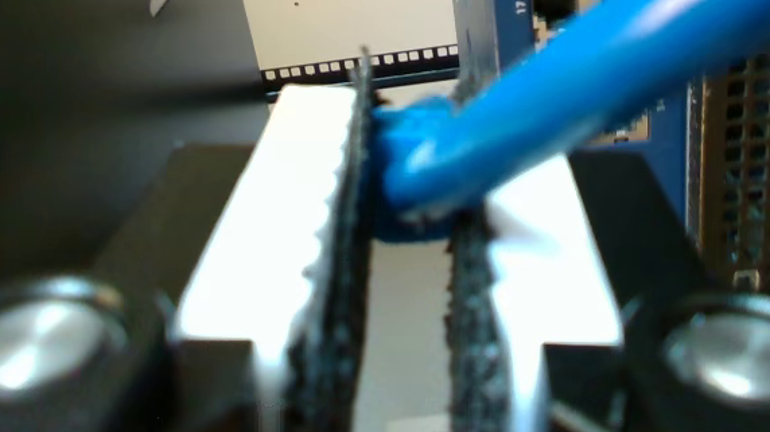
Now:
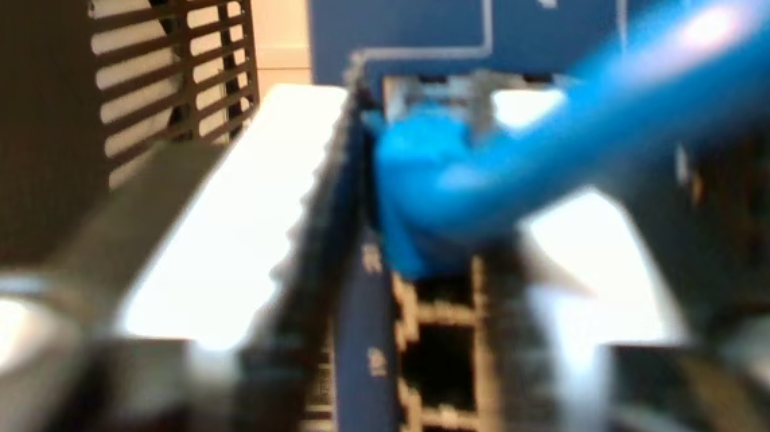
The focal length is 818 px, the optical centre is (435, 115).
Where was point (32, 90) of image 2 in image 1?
out of view
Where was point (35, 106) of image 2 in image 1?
out of view
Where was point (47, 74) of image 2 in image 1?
out of view
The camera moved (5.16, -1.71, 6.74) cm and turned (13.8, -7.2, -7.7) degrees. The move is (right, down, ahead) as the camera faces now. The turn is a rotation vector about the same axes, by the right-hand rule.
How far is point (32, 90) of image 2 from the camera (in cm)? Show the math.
Same point in image 1: out of view, so can't triangulate
Depth by eye ≈ 30.7 cm
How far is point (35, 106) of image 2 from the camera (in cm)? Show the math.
Same point in image 1: out of view, so can't triangulate
Depth by eye ≈ 30.8 cm
